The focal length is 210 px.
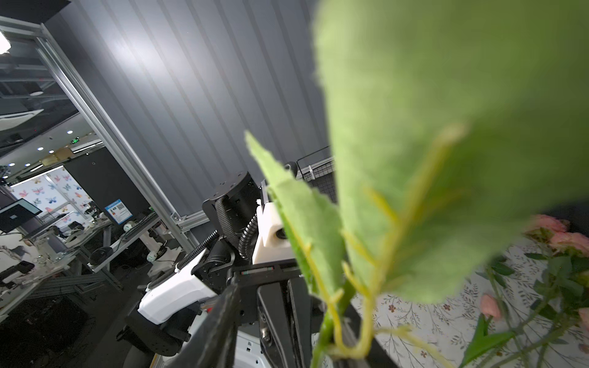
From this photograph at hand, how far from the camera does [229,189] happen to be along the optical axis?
0.247m

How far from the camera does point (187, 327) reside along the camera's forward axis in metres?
0.426

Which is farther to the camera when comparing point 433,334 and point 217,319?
point 433,334

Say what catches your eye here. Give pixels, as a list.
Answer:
- leaves [429,143]

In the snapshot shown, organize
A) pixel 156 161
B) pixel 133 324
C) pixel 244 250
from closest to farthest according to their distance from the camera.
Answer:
1. pixel 244 250
2. pixel 133 324
3. pixel 156 161

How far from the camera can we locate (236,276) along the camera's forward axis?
185 mm

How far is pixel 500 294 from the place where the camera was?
494 millimetres

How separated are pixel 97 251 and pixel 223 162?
0.588 m

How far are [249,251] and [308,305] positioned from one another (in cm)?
11.0

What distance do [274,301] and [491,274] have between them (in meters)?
0.667

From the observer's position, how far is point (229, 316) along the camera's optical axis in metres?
0.076

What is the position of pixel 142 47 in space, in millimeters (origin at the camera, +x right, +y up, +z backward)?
(-328, 287, -480)

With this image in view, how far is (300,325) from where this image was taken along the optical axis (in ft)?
0.512

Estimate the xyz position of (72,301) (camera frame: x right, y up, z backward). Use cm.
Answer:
(-256.3, -139.2, -250.3)

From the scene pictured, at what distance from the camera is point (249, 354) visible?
0.426 meters

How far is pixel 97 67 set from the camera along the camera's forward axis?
19.56 inches

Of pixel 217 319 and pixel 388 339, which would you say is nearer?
pixel 217 319

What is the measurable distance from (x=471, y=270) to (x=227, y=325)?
8.9 centimetres
